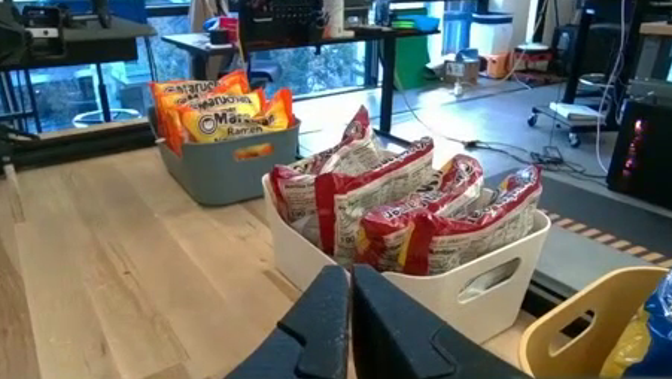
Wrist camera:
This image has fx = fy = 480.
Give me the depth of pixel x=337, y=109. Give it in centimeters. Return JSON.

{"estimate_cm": 394.7}

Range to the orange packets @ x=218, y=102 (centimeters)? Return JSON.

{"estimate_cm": 57.1}

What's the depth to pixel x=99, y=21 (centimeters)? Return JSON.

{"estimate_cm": 95.6}

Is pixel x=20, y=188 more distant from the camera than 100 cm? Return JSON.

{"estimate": false}

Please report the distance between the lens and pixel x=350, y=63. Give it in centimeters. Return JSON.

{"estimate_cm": 457.6}

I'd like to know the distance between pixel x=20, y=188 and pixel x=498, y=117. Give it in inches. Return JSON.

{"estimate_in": 152.8}

